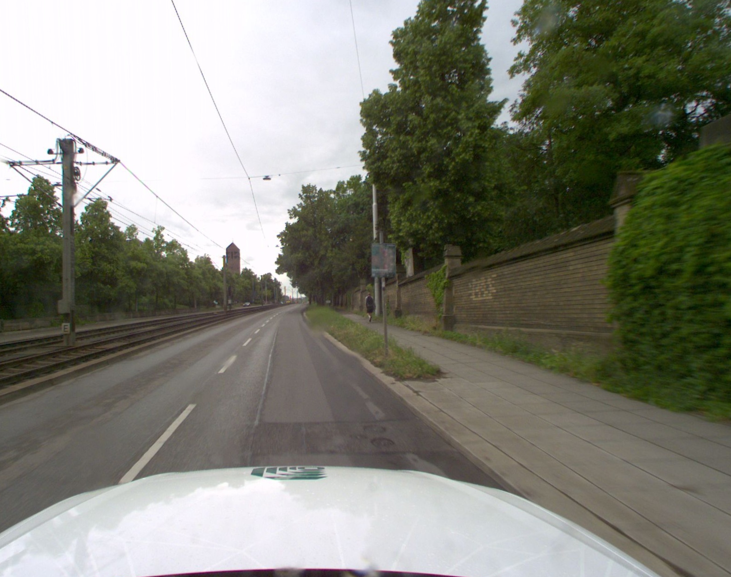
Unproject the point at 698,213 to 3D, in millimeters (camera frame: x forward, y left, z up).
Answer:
(6051, -3744, 848)

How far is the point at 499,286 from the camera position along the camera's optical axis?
1215 centimetres

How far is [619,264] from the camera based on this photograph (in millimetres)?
7085

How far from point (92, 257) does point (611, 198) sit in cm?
4687

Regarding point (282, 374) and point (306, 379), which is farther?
point (282, 374)

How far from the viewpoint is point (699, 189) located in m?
6.27

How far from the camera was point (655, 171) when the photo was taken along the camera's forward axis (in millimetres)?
7486

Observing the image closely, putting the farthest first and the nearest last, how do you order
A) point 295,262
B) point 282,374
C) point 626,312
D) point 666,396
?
1. point 295,262
2. point 282,374
3. point 626,312
4. point 666,396

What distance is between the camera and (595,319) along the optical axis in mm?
8304

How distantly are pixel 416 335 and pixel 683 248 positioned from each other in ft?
36.8

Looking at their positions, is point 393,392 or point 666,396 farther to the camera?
point 393,392

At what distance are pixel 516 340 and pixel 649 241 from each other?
4.60 meters

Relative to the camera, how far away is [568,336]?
909 centimetres

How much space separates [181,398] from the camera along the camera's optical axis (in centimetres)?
693

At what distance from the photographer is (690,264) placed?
6014 mm

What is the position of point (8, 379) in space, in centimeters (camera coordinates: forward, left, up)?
(776, 710, -179)

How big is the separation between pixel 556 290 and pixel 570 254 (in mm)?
810

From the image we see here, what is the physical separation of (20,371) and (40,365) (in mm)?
1170

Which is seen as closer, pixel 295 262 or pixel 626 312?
pixel 626 312

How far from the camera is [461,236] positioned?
20596 millimetres

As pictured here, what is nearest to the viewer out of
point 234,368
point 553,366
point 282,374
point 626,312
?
point 626,312

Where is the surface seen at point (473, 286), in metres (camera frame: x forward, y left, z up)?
(14.11, -2.99, 0.05)

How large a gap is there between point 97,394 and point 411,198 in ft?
54.2
